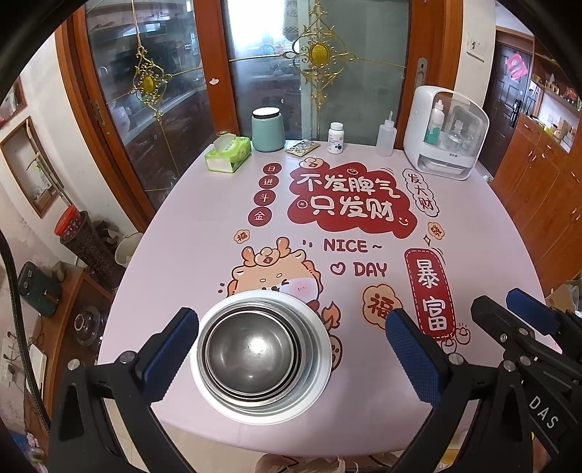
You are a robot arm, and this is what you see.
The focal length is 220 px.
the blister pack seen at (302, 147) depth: 707 mm
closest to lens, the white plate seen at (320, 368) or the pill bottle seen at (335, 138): the white plate
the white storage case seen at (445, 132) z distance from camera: 511 mm
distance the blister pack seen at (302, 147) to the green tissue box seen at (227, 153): 256 mm
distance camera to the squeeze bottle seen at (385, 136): 624 mm
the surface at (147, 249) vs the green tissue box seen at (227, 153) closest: the surface at (147, 249)
